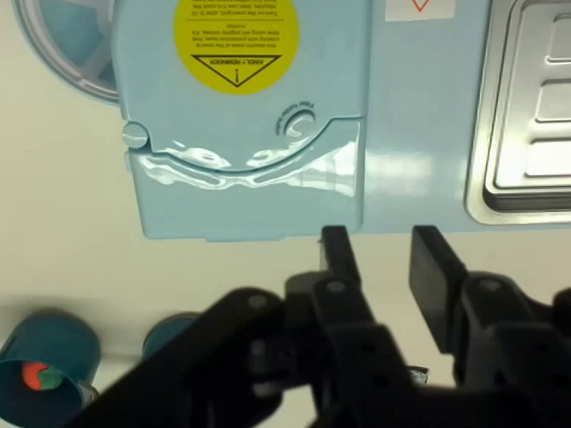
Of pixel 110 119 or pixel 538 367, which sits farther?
pixel 110 119

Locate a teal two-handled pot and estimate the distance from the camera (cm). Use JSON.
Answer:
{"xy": [66, 333], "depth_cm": 65.8}

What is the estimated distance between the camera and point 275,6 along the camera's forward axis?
281 mm

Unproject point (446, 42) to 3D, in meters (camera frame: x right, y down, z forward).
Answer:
(0.085, -0.091, 0.290)

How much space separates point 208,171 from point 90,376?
44.6cm

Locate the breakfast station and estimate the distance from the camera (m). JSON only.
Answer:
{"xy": [421, 94], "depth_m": 0.305}

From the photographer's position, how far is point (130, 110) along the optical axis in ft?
1.03

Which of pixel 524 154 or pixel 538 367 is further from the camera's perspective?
pixel 524 154

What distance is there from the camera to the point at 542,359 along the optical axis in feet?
0.32

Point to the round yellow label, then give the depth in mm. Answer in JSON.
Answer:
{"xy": [236, 32], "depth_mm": 289}

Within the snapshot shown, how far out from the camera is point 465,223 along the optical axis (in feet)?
1.15

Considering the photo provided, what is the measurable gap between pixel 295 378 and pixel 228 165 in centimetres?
21.7

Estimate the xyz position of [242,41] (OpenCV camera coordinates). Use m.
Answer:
(-0.023, -0.093, 0.292)

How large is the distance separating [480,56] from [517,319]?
0.708ft

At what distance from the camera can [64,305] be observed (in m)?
0.67

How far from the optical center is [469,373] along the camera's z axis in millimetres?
124

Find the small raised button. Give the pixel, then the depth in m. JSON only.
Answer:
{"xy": [301, 125], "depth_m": 0.313}

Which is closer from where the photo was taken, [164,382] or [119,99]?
[164,382]

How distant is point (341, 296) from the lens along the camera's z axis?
4.92 inches

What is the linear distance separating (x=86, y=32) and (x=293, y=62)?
0.13m

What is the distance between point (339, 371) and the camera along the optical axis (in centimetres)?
9.4
